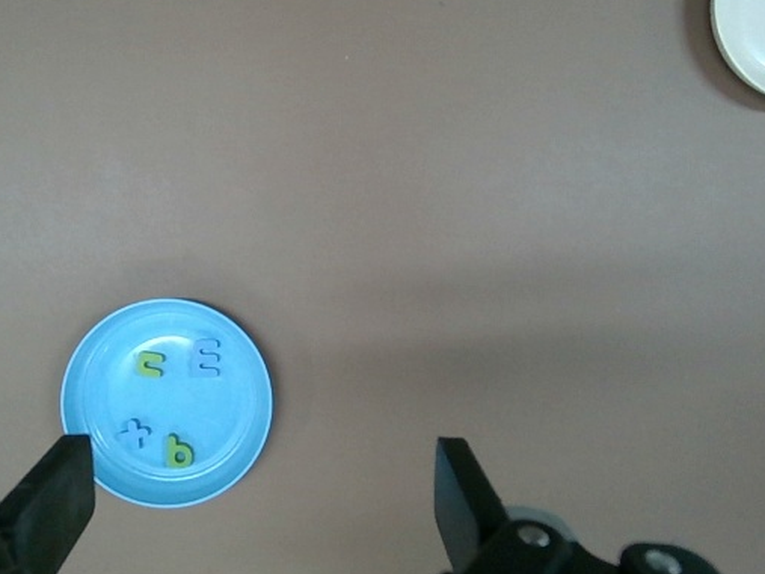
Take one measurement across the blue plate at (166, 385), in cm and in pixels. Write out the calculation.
Physical span ≈ 19.7 cm
Edge pixels: (113, 315), (224, 489)
Span in the image = √((224 − 113)² + (489 − 315)²) = 206 px
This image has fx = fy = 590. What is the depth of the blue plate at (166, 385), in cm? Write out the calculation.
Depth = focal length × physical span ÷ span in the image = 590 × 19.7 ÷ 206 = 56.4 cm
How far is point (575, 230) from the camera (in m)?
0.592
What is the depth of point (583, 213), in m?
0.592
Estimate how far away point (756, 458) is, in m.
0.600
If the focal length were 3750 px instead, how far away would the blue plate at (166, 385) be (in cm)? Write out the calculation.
Depth = focal length × physical span ÷ span in the image = 3750 × 19.7 ÷ 206 = 358.6 cm
